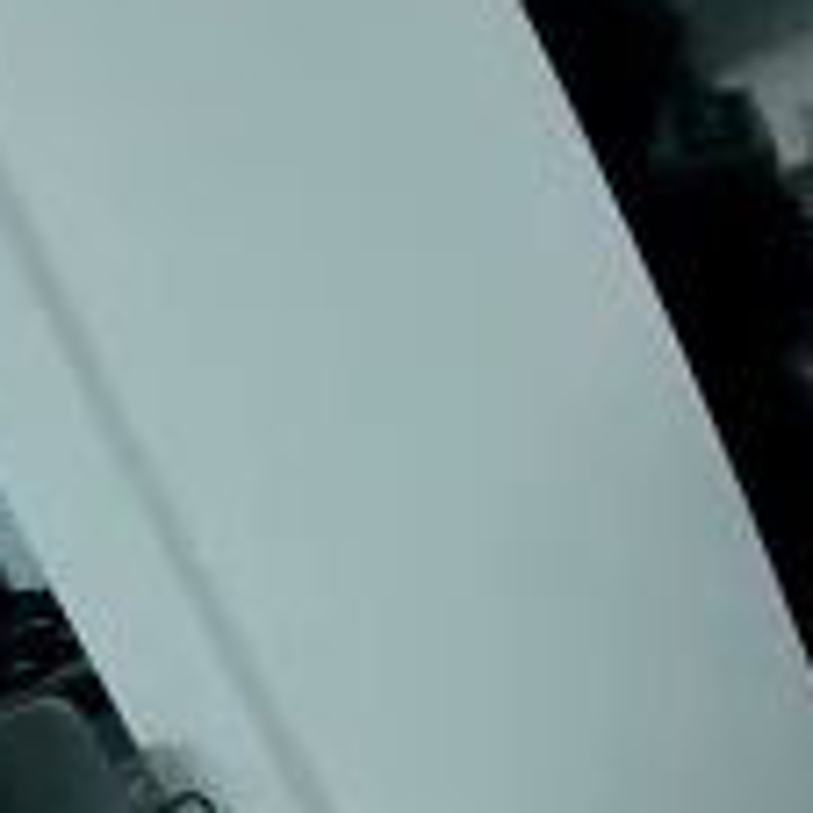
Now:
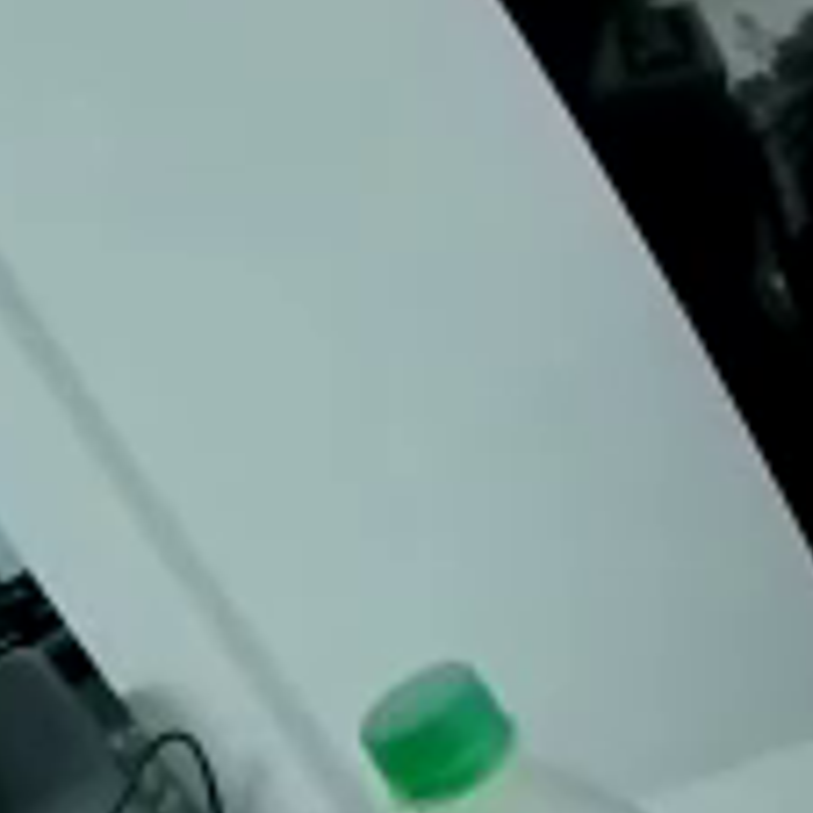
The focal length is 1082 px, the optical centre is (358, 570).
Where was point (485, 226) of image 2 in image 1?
[549, 342]
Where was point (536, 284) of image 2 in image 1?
[591, 403]
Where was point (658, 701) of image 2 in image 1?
out of view
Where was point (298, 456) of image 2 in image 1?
[340, 539]
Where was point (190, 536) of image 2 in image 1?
[226, 600]
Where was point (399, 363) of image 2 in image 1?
[449, 462]
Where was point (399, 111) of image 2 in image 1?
[478, 221]
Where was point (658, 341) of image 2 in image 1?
[702, 472]
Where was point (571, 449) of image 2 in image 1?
[606, 565]
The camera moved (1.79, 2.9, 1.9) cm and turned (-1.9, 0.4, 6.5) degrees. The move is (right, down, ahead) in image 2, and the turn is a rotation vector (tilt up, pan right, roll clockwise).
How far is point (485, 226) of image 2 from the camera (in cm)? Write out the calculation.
In image 1: (549, 342)
Lens distortion: too large to triangulate
Estimated depth ≈ 57.9 cm
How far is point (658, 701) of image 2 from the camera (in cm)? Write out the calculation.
In image 1: out of view, so can't triangulate
Estimated depth ≈ 65.2 cm
